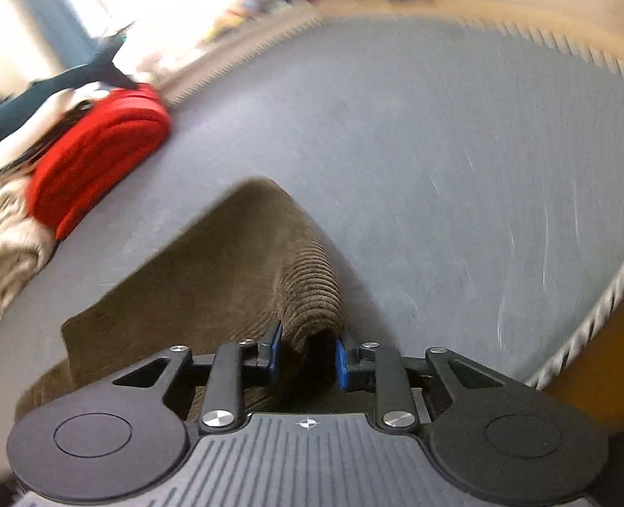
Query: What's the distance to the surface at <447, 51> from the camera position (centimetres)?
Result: 49.7
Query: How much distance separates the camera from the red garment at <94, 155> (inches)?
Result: 30.2
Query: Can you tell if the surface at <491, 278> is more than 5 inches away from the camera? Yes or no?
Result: yes
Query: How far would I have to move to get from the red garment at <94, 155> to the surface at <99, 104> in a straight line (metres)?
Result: 0.227
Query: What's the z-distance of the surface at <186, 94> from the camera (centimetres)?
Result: 125.6
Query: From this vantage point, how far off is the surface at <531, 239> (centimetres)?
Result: 22.4
